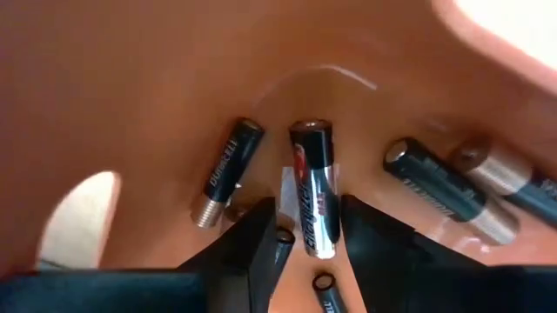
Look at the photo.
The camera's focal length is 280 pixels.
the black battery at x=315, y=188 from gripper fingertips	1.9 cm.
